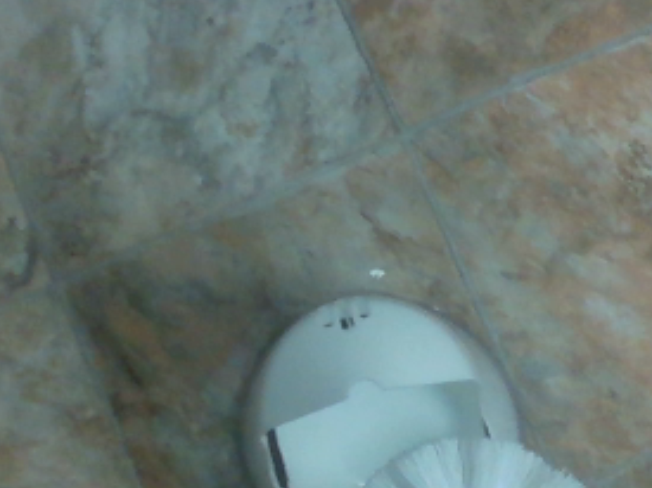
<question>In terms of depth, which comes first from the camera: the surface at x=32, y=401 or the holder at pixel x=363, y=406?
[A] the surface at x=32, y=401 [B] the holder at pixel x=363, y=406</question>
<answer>B</answer>
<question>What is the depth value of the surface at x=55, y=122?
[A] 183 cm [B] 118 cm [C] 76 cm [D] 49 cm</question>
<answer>C</answer>
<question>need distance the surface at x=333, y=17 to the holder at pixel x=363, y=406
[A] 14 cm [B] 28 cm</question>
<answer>B</answer>
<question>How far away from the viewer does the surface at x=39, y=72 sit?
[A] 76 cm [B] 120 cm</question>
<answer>A</answer>
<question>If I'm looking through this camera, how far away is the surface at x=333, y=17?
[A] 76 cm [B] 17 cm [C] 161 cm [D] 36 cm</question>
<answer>A</answer>
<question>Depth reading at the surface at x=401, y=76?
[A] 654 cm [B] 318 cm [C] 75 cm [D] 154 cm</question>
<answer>C</answer>
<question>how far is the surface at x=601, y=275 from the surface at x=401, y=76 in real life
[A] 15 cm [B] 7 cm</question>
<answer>A</answer>
